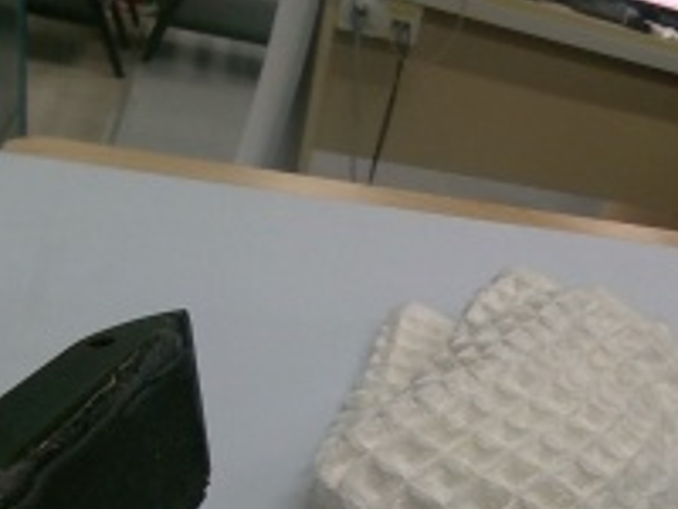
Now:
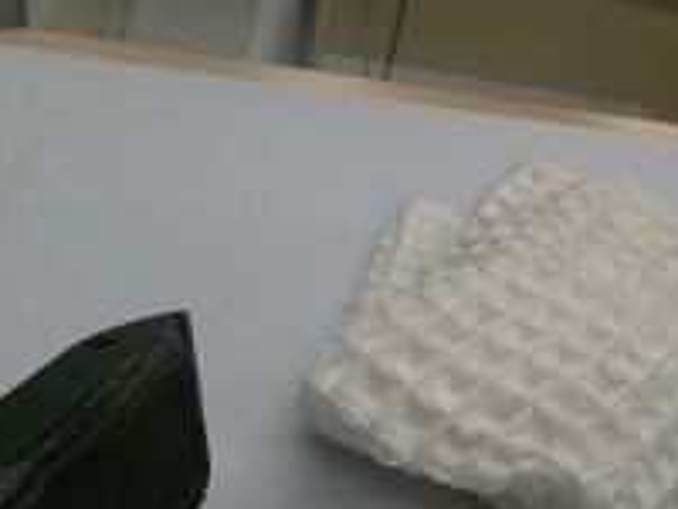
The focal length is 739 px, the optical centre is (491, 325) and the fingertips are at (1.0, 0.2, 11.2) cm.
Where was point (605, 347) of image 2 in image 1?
[581, 445]
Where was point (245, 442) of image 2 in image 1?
out of view
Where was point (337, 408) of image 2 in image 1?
[342, 501]
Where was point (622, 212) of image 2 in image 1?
[596, 318]
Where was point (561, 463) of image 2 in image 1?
out of view
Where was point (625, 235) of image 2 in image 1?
[600, 340]
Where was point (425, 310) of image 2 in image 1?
[421, 411]
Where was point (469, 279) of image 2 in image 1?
[460, 383]
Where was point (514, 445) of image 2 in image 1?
out of view
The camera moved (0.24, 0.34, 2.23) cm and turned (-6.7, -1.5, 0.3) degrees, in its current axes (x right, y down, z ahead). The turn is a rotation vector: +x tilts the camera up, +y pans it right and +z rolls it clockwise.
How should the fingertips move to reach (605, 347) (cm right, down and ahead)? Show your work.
In image 1: (581, 445)
Lens distortion: small
Corrected for the turn = (581, 445) rotated by (6.7, 1.5, -0.3) degrees = (600, 357)
Shift in y = 357 − 347 = 10 px
Pixels from centre = 357 − 325 = 32 px
Depth = (focal length × move down − pixels from centre × move ahead) ÷ shift = (739 × 0.34 − 32 × 2.23) ÷ 10 = (251.26 − 71.36) ÷ 10 = 179.9 ÷ 10 = 18.0 cm
Right of the camera = (x − centre x) × depth ÷ focal length = (605 − 491) × 18.0 ÷ 739 = 2.8 cm
Down from the camera = (y − centre y) × depth ÷ focal length = (347 − 325) × 18.0 ÷ 739 = 0.5 cm
From the fingertips = (right, down, depth) − fingertips = (2.8, 0.5, 18.0) − (1.0, 0.2, 11.2) = (1.8, 0.3, 6.8) cm
Is that point where the fingertips would close? no
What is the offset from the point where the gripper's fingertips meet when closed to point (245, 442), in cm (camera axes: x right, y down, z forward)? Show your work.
In image 1: out of view, so can't triangulate
Depth ≈ 17.9 cm
Right of the camera = (x − centre x) × depth ÷ focal length = (245 − 491) × 17.9 ÷ 739 = -6.0 cm
Down from the camera = (y − centre y) × depth ÷ focal length = (442 − 325) × 17.9 ÷ 739 = 2.8 cm
From the fingertips = (right, down, depth) − fingertips = (-6.0, 2.8, 17.9) − (1.0, 0.2, 11.2) = (-7.0, 2.6, 6.7) cm
Is that point where the fingertips would close? no
